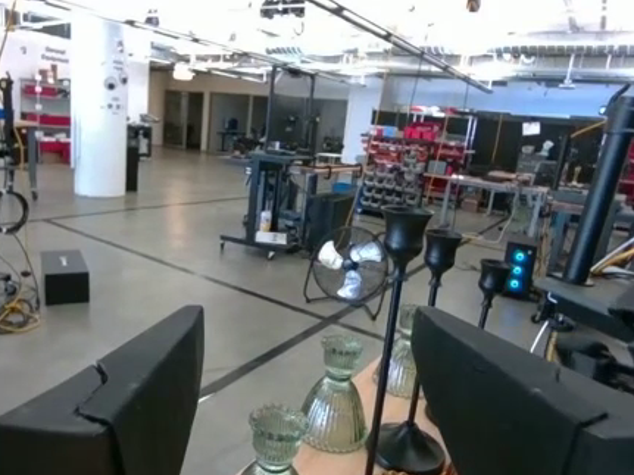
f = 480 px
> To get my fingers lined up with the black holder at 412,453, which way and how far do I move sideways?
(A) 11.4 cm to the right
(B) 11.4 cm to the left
(A)
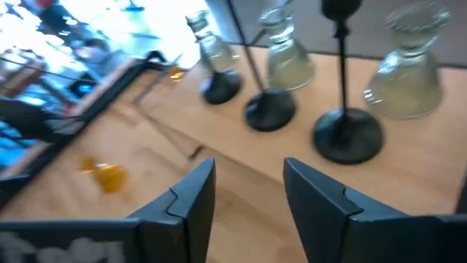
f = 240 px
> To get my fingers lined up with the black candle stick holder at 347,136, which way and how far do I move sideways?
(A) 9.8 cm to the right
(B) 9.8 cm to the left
(A)
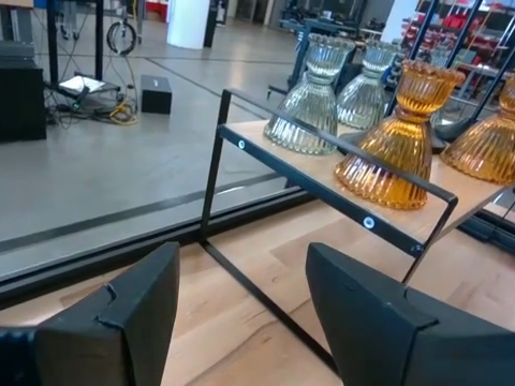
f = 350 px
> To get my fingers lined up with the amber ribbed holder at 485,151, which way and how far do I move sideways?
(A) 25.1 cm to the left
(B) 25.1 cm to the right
(B)
